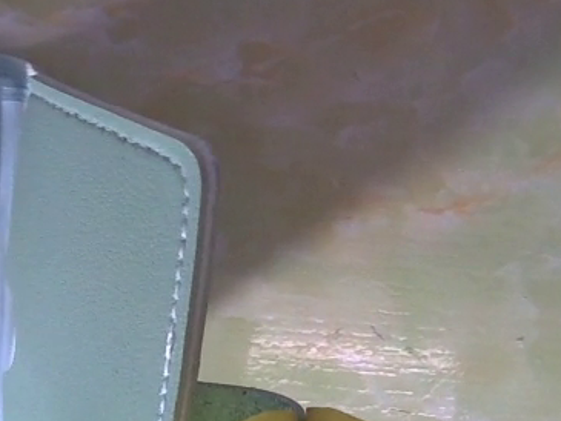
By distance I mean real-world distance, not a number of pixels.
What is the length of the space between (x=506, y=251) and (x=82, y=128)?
0.09m

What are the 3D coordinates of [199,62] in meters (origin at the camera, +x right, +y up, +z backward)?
(-0.018, 0.032, -0.129)

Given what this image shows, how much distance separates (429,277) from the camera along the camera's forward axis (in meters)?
0.14

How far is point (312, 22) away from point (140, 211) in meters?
0.06

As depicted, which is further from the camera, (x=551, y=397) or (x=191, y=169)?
(x=551, y=397)

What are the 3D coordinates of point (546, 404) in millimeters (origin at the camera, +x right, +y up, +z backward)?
(63, -46, -141)

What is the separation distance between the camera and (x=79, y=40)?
0.427 ft

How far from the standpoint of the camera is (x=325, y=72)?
0.417ft

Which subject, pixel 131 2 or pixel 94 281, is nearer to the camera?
pixel 94 281

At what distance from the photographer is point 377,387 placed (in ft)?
0.47

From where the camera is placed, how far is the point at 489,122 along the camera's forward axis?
0.415ft

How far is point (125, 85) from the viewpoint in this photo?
0.431 ft

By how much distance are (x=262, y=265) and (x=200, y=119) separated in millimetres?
36

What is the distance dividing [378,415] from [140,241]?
0.08 m

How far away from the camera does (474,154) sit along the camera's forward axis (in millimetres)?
128

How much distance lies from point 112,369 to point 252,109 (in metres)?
0.06

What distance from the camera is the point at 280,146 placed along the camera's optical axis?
0.432 ft

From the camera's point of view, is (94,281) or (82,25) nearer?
(94,281)

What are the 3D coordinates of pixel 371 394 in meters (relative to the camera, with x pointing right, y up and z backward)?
(0.022, -0.044, -0.144)

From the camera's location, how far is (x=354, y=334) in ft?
0.46

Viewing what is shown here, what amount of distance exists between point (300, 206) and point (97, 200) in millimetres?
48
